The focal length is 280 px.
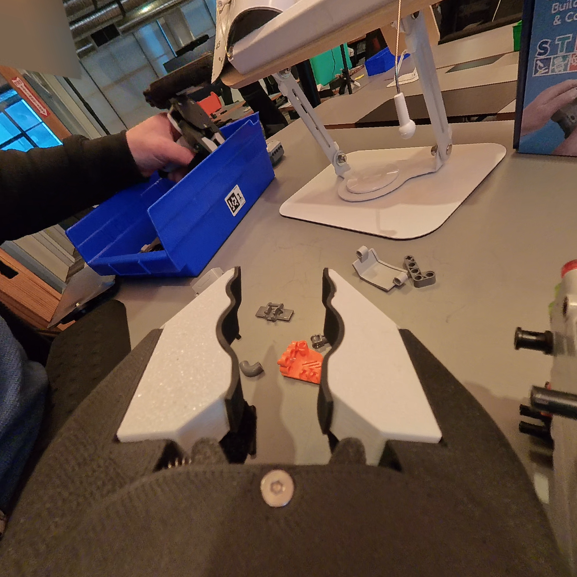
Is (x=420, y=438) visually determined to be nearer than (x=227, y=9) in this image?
Yes

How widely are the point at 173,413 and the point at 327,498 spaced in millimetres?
39

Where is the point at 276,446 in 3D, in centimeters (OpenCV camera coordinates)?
(-0.8, 9.9, 16.9)

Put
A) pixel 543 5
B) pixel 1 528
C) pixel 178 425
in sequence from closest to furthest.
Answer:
pixel 178 425, pixel 1 528, pixel 543 5

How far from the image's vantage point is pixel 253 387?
20.8cm

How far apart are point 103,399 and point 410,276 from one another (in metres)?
0.216

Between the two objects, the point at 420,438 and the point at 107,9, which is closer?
the point at 420,438

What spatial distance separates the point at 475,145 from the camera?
317mm

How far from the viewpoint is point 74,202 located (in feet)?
1.359

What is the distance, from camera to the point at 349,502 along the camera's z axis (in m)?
0.047

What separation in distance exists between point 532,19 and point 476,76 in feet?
1.031

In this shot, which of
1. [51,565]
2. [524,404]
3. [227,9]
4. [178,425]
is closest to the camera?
[51,565]

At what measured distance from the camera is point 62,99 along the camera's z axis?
4736 mm

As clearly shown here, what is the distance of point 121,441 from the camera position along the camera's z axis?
0.191 feet

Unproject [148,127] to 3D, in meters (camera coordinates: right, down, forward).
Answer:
(-0.206, -0.235, 0.411)

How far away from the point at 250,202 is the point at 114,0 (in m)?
6.931

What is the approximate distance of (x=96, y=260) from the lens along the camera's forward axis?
16.45 inches

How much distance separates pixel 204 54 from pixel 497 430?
482mm

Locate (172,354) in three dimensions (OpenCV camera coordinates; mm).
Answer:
(-34, 20, 80)

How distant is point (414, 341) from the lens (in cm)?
8.8

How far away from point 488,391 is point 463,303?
6.3 centimetres

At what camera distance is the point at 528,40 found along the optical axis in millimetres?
229

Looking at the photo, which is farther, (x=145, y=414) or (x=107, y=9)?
(x=107, y=9)
